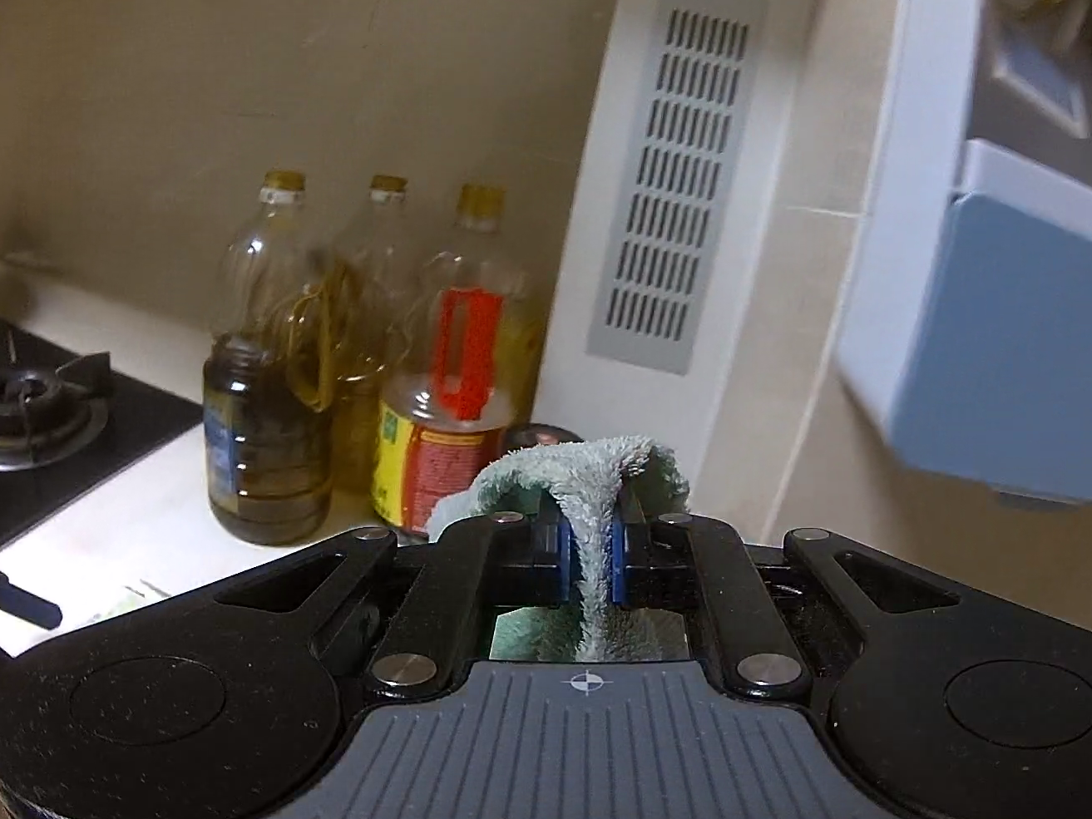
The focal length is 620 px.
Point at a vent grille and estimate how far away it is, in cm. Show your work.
Pixel: (686, 135)
Edges: (625, 165), (728, 187)
Size in the image = √((728 − 625)² + (187 − 165)²) = 105 px
True size ≈ 7.8 cm
Depth = focal length × true size ÷ size in the image = 620 × 7.8 ÷ 105 = 46.1 cm
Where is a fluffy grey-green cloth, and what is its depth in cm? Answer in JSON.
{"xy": [585, 476], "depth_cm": 11.8}
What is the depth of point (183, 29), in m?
0.61
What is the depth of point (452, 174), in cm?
60.5
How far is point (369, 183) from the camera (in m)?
0.62
